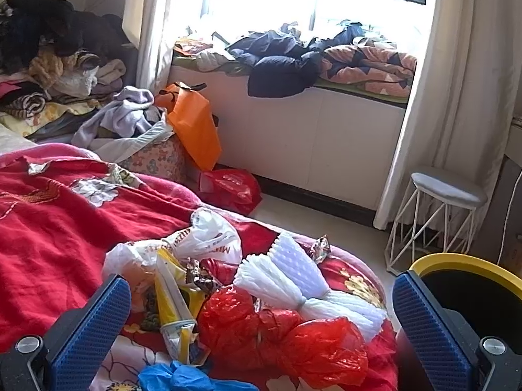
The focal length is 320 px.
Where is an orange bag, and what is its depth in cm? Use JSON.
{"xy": [189, 109], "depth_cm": 156.2}
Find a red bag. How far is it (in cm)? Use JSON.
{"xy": [232, 190], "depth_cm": 163.1}
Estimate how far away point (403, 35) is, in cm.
142.1
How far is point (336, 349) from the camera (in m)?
0.22
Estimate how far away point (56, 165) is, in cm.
57.7
